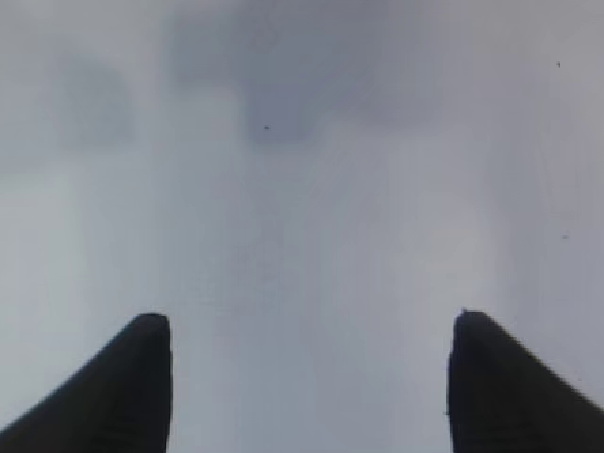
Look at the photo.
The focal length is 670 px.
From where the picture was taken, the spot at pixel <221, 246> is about 9.4 inches away.
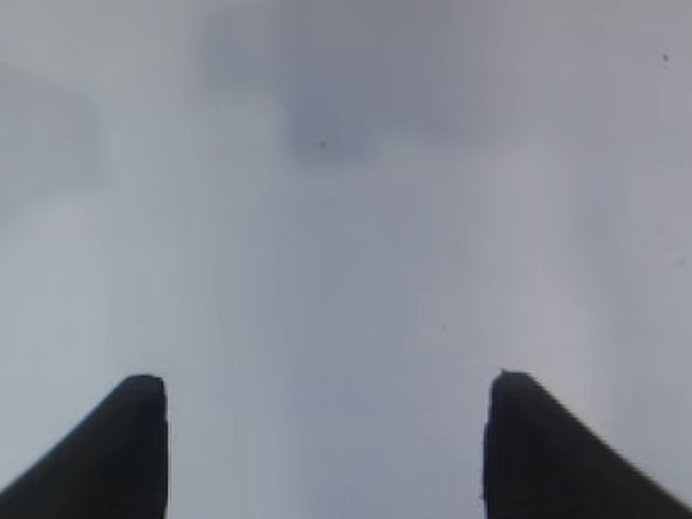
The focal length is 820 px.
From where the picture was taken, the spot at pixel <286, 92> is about 9.5 inches away.
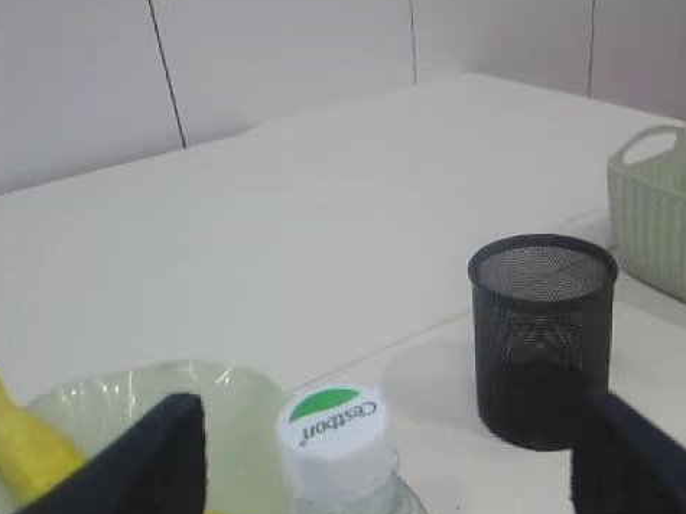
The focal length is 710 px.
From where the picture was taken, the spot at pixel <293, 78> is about 39.4 inches away.
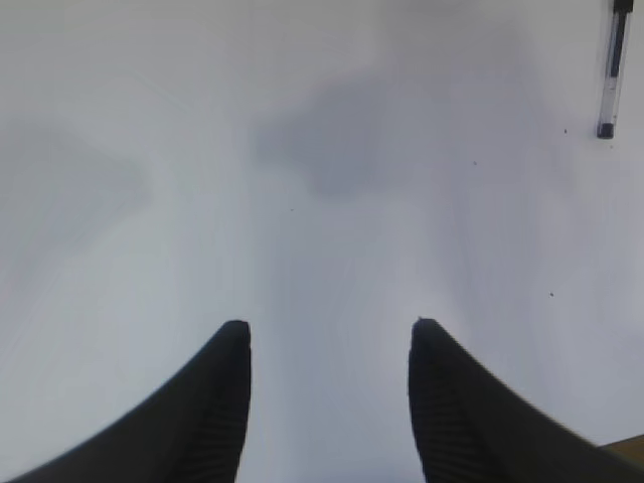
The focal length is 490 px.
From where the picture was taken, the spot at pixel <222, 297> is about 10.5 inches away.
